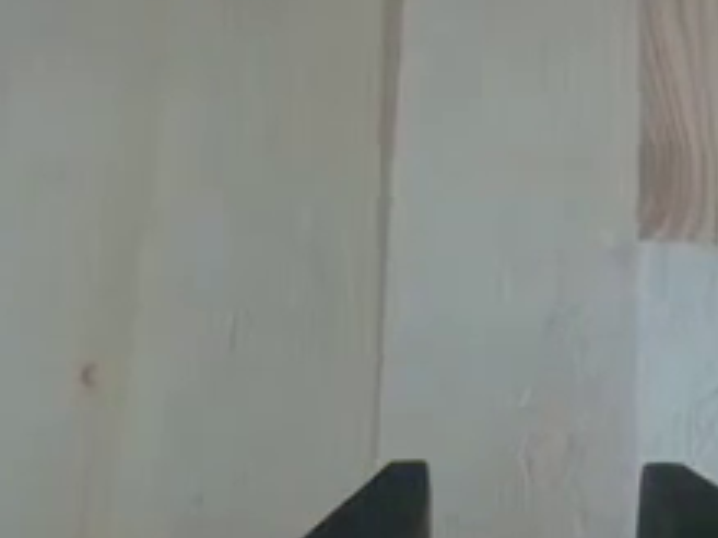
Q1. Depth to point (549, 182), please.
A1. Approx. 0.187m.

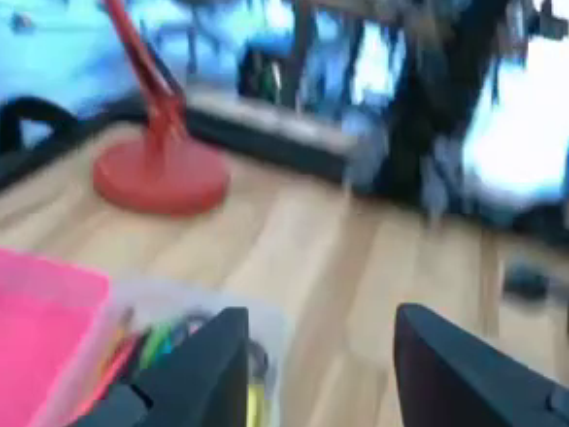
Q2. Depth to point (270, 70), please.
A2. Approx. 2.510m.

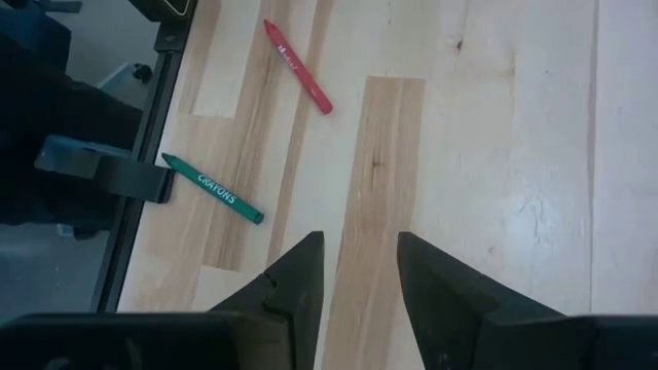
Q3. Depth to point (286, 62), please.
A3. Approx. 0.233m.

